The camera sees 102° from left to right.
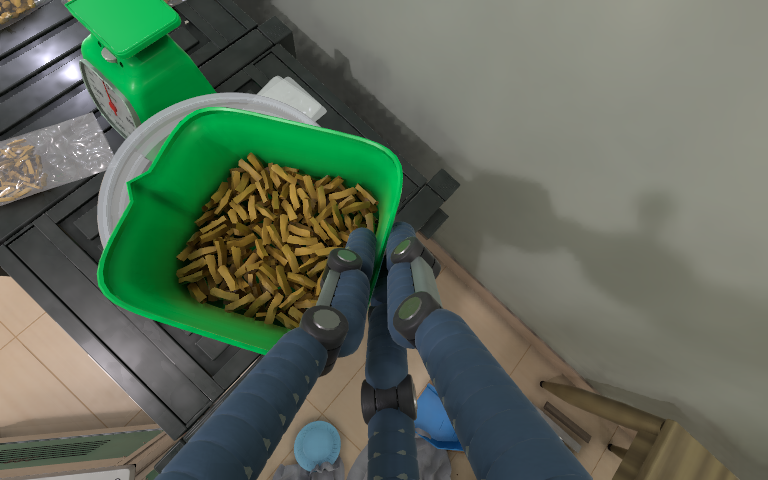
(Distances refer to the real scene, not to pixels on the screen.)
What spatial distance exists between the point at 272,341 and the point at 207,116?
0.455ft

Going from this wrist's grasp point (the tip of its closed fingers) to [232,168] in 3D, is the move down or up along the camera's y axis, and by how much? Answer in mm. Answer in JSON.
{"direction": "up", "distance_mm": 58}

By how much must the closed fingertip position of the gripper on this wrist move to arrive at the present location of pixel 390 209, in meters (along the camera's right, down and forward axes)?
(0.004, -0.025, 0.001)

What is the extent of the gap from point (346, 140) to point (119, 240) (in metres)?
0.132

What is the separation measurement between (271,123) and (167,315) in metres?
0.117

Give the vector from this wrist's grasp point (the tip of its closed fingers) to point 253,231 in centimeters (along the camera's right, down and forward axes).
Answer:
(-8.6, -1.4, 4.2)

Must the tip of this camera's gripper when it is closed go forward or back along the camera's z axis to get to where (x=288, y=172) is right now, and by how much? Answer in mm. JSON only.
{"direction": "forward", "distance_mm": 47}

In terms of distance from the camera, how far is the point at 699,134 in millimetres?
313

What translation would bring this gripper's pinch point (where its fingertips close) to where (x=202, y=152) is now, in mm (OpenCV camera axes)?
(-114, -63, 30)

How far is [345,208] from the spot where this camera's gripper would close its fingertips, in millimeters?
52

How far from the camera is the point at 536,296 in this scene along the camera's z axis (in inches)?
31.95

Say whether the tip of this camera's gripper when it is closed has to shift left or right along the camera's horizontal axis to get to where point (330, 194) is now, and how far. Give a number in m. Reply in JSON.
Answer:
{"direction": "left", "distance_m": 0.035}

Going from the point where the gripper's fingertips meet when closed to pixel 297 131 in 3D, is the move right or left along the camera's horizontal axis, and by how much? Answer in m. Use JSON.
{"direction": "left", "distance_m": 0.051}

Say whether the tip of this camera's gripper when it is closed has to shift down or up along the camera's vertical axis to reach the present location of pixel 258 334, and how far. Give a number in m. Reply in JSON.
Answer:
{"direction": "down", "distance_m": 0.039}

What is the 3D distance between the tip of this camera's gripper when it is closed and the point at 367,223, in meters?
0.041

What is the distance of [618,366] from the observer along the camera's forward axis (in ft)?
2.558

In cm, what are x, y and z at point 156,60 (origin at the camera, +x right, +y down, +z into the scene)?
(-25.0, -19.7, 34.5)

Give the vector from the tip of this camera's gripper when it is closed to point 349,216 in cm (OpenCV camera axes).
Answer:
(-2.3, -2.4, 4.4)

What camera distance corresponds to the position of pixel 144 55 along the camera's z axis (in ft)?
1.109

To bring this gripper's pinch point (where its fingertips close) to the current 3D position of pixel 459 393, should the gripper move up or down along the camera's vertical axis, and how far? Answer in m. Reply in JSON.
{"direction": "down", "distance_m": 0.022}
